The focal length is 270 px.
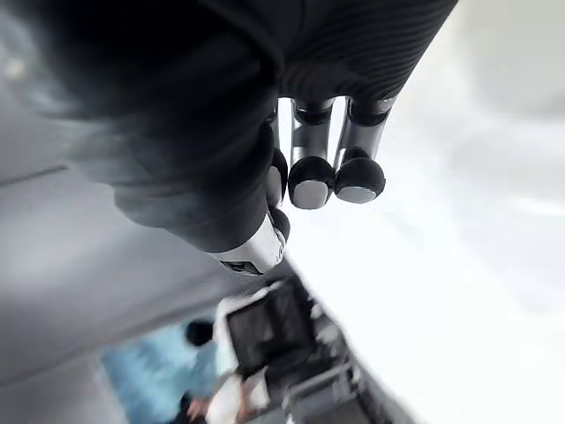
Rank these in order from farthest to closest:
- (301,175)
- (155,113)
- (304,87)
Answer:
(301,175) → (304,87) → (155,113)

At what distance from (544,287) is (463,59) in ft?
0.411

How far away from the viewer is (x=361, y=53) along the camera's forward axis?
6.4 centimetres

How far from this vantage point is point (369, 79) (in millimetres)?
75

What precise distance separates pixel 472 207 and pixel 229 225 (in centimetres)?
14.8

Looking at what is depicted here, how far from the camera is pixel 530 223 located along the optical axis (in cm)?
13.1

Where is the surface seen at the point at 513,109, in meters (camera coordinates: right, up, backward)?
(0.102, 0.049, -0.114)

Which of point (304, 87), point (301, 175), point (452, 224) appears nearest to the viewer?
point (304, 87)

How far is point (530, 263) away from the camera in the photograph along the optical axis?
0.141m

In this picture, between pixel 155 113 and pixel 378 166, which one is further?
pixel 378 166

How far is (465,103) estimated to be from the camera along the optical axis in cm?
12.7

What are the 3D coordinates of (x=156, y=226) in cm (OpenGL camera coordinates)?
(-3.0, -0.1, -6.7)

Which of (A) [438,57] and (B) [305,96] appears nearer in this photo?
(B) [305,96]

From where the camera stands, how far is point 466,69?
0.117 metres

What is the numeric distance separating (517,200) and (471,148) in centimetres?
3.3

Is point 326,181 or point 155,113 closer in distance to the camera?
point 155,113

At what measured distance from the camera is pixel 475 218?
153 mm

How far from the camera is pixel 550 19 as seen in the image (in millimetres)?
88

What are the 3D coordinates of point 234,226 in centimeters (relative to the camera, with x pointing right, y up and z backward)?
(-1.1, -0.1, -6.9)

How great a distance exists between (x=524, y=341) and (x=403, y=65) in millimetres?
203

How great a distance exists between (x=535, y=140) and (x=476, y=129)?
0.077 ft

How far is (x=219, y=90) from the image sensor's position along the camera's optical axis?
4.4 centimetres

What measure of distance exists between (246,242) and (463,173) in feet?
0.436
